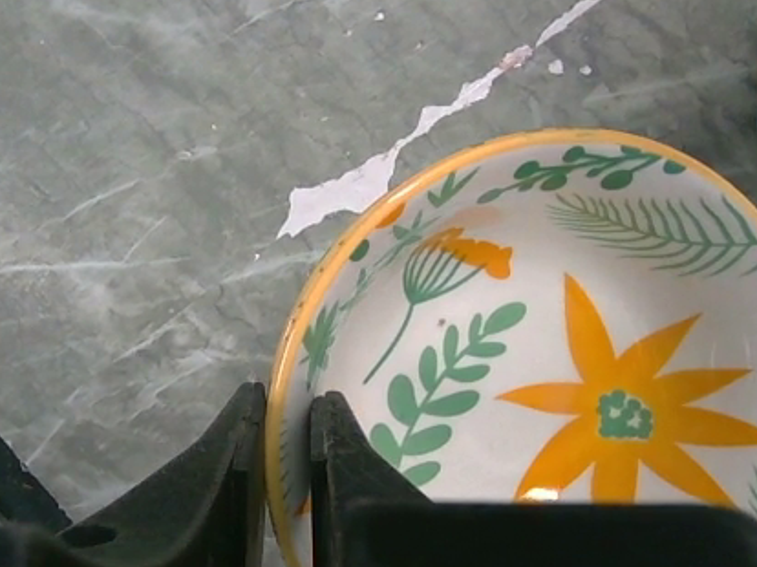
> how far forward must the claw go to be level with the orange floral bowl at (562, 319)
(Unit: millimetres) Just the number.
33
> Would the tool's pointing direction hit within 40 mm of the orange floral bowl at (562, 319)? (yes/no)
no
